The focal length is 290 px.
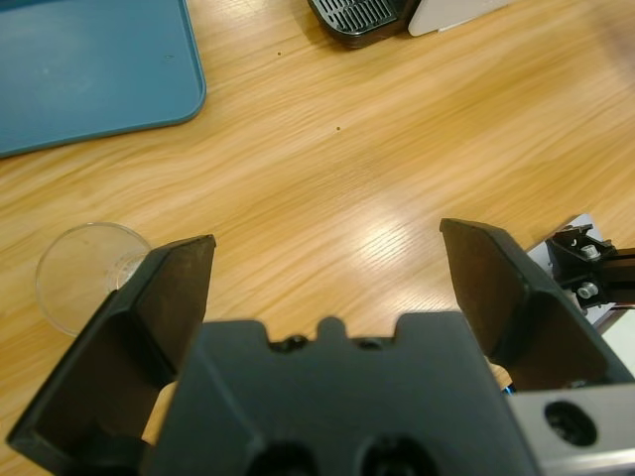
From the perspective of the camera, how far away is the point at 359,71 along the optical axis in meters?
0.319

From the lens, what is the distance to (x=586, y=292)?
0.963 feet

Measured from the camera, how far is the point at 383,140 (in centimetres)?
31.6

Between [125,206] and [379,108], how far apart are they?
0.889ft

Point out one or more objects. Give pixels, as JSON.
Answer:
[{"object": "small clear glass", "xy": [90, 273]}]

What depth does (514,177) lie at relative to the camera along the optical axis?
0.340m

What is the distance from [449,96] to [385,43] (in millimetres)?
94

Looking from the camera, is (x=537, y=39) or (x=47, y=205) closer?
(x=47, y=205)

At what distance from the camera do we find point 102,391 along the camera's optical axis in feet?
0.219

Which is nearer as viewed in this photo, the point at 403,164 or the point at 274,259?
the point at 274,259

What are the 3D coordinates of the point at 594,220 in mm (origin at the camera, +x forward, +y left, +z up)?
(354, -331, 45)

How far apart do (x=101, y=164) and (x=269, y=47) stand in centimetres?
20.1

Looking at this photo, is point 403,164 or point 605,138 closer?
point 403,164

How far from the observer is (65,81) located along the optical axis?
0.872 ft

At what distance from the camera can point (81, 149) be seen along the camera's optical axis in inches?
10.35

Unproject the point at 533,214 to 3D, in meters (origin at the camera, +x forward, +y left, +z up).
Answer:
(0.339, -0.242, 0.049)

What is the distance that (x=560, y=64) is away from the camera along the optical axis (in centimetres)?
36.9

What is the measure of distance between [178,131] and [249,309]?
0.183 metres
